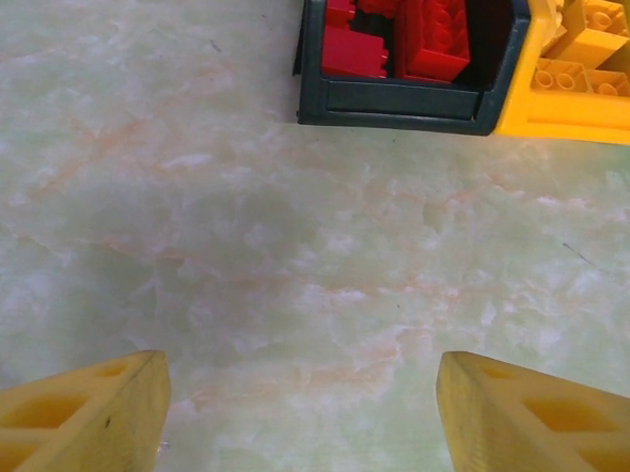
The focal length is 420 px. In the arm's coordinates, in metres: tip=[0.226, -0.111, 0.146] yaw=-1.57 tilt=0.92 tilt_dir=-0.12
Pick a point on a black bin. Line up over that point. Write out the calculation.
Black bin: at (393, 103)
Where the gripper would land: (262, 371)
Error right in the image ≈ 0.065 m
Error up in the image ≈ 0.145 m
Image right, in the arm's axes = (cos(yaw), sin(yaw)) = (cos(-1.57), sin(-1.57)) = (0.001, -1.000)
Image up, in the arm's axes = (-sin(yaw), cos(yaw)) = (1.000, 0.001)
Move = error right × image right + error up × image up = 0.065 × (0.001, -1.000) + 0.145 × (1.000, 0.001) = (0.145, -0.065) m
Goal = tip + move = (0.226, -0.111) + (0.145, -0.065) = (0.371, -0.176) m
Distance to move = √(0.145² + (-0.065)²) = 0.159 m
Already lined up (within 0.02 m)? 0.159 ≥ 0.02, so no
